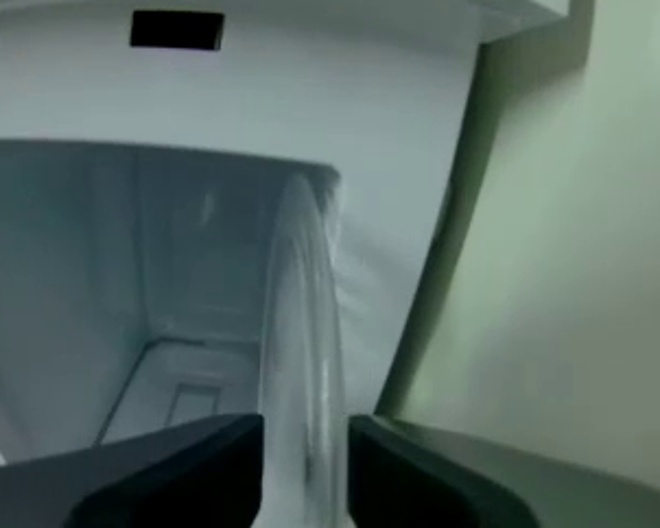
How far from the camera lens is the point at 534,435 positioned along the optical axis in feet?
0.24

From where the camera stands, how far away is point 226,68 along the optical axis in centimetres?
7.9

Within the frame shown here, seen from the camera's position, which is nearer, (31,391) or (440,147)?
(440,147)

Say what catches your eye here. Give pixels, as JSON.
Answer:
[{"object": "glass turntable plate", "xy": [300, 319]}]

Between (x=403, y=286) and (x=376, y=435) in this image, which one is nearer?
(x=376, y=435)

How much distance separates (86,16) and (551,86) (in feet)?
0.42

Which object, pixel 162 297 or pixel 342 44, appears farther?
pixel 162 297

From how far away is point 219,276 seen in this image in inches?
15.43

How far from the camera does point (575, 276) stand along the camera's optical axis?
0.220 ft

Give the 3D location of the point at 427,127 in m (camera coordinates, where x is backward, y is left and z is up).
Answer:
(-0.096, -0.030, 0.042)

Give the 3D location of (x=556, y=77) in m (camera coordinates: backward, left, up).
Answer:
(-0.073, -0.062, 0.050)

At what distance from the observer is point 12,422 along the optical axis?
0.489ft

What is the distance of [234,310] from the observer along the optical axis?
1.367ft

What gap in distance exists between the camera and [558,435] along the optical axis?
0.215ft

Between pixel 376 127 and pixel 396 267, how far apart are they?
49 millimetres

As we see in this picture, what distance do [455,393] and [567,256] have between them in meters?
0.06

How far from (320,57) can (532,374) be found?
4.01 inches

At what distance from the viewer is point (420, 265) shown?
4.68 inches
